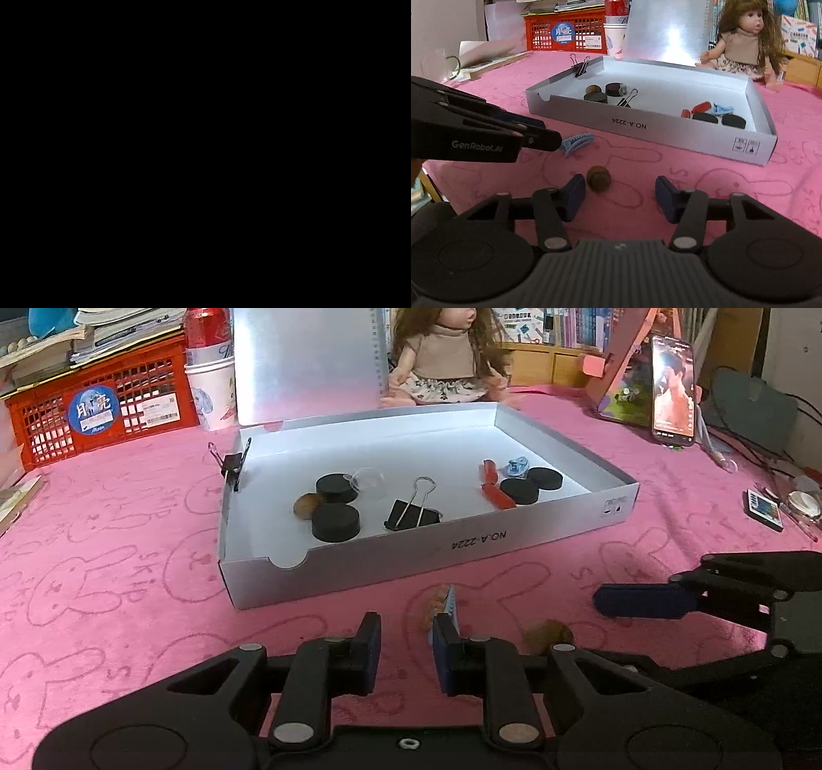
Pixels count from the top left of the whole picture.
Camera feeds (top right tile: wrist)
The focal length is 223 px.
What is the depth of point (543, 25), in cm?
72.4
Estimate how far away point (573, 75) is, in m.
0.37
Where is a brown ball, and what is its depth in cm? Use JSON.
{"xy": [598, 179], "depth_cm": 16.5}
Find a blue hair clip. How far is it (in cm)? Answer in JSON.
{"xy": [577, 140], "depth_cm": 21.5}
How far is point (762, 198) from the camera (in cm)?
15.5
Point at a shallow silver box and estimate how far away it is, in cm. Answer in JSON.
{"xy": [653, 127], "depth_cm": 21.9}
